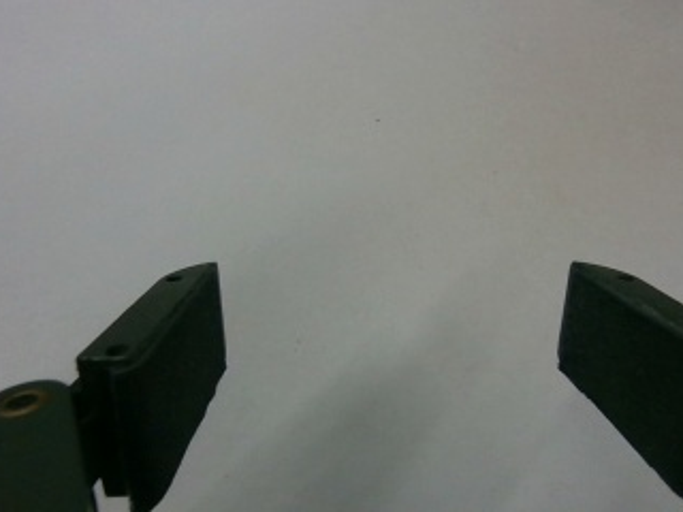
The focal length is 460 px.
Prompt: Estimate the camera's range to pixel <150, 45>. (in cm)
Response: 25.2 centimetres.

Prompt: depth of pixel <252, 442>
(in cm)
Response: 13.0 centimetres.

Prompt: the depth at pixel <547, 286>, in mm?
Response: 158 millimetres.

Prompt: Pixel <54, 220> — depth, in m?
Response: 0.180 metres.

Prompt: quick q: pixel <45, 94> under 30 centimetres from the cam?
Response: Yes.

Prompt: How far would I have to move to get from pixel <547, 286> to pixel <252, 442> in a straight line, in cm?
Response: 10.8 centimetres.

